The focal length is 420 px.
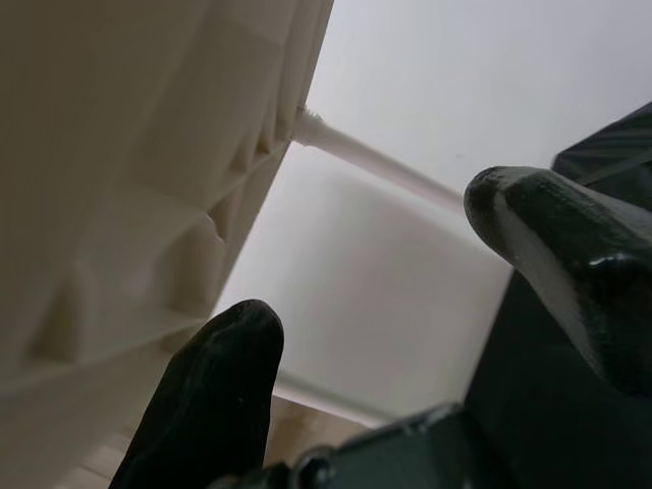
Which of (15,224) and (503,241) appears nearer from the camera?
(15,224)

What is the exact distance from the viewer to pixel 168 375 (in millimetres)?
81

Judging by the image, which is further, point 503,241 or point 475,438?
point 503,241

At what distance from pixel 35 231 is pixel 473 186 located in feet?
0.295

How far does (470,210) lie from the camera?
0.098 m

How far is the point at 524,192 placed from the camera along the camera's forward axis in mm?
73

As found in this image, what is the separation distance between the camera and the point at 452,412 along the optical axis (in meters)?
0.058

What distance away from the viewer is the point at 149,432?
0.067m

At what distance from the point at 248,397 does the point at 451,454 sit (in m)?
0.048

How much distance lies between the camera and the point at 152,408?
0.241 feet

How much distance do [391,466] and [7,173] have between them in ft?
0.204

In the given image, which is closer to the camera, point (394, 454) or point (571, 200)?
point (394, 454)

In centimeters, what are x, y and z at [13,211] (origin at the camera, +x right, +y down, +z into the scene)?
(-4.6, -0.5, 6.0)

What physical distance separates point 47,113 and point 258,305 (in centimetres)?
6.3

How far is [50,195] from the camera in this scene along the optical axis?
0.206 ft

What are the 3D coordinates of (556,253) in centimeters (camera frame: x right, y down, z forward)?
(3.5, 0.1, 6.3)

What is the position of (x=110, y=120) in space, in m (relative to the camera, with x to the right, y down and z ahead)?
(-0.036, -0.020, 0.068)

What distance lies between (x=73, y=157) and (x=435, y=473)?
0.215 feet

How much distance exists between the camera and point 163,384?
7.9 centimetres

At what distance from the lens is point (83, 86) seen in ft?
0.199

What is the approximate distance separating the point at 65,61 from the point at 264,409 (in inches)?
2.71
